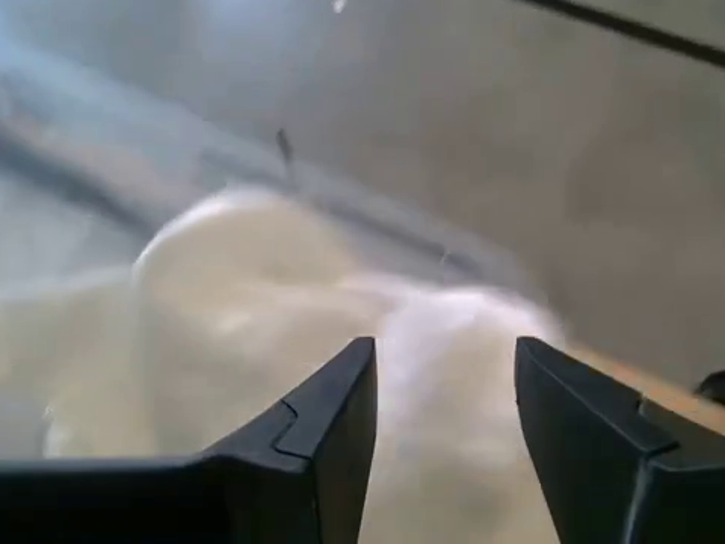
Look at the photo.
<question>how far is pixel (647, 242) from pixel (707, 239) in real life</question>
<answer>about 16.5 cm</answer>
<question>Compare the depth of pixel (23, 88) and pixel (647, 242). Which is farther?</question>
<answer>pixel (647, 242)</answer>
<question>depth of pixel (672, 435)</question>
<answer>about 6.0 cm</answer>
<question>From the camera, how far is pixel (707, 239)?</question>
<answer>about 123.0 cm</answer>
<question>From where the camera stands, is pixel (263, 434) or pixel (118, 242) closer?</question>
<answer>pixel (263, 434)</answer>
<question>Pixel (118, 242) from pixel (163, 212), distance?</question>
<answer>about 3.5 cm</answer>
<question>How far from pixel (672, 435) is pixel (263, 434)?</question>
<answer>about 5.3 cm</answer>
